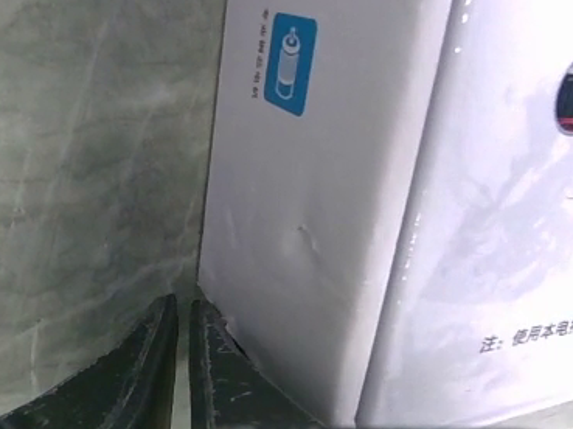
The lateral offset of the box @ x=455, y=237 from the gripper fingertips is 0.04 meters right.
